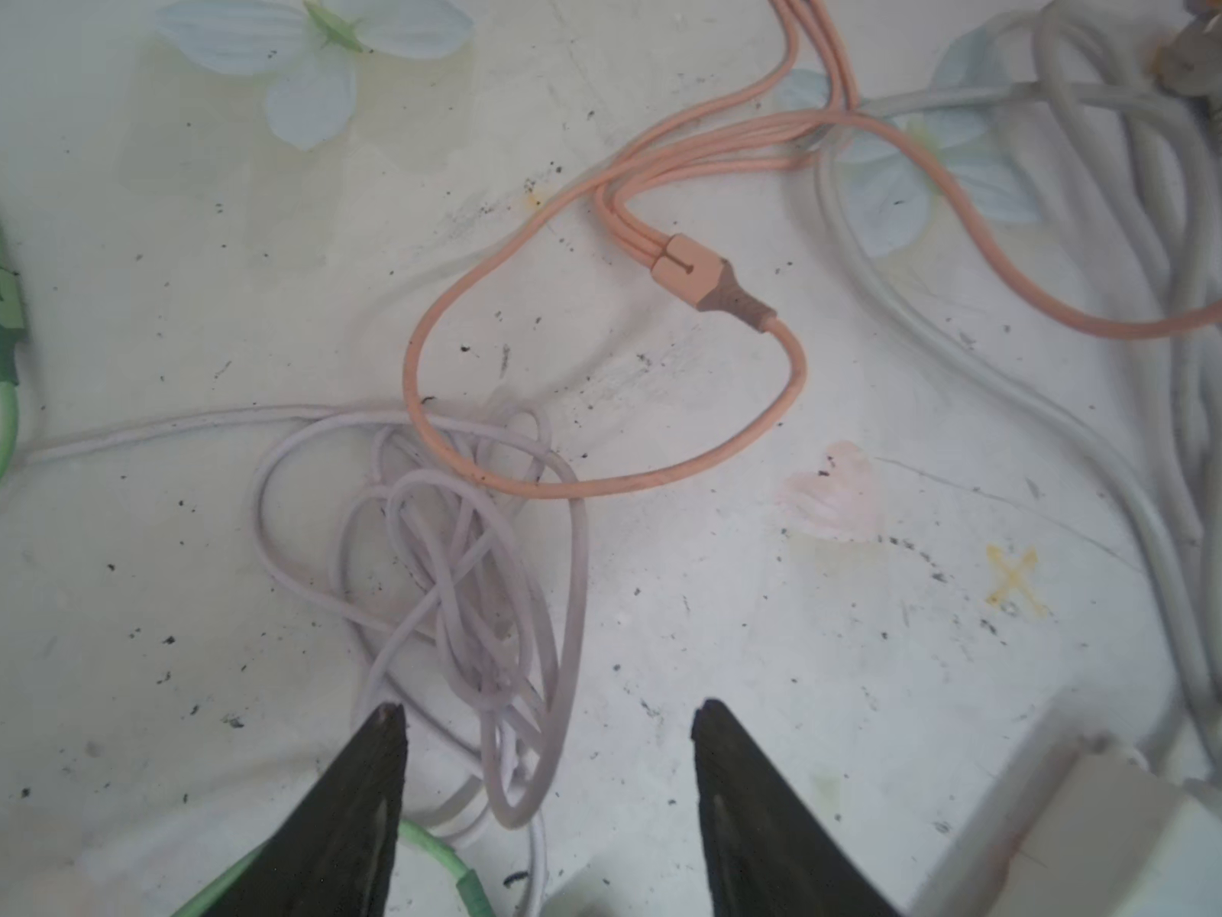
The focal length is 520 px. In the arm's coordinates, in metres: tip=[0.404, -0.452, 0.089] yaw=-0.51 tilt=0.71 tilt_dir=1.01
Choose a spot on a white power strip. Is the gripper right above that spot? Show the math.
White power strip: pixel (1128, 848)
Spot straight below the gripper: (538, 678)
Gap right in the picture ≈ 0.163 m
Gap up in the picture ≈ -0.041 m
Picture right, in the arm's axes = (cos(yaw), sin(yaw)) = (cos(-0.51), sin(-0.51)) = (0.873, -0.488)
Picture up, in the arm's axes = (-sin(yaw), cos(yaw)) = (0.488, 0.873)
Move = gap right × picture right + gap up × picture up = 0.163 × (0.873, -0.488) + (-0.041) × (0.488, 0.873) = (0.122, -0.115) m
New position = tip + move = (0.404, -0.452) + (0.122, -0.115) = (0.526, -0.567) m
Length of the move = √(0.122² + (-0.115)²) = 0.168 m
Lined up (within 0.02 m)? 0.168 ≥ 0.02, so no
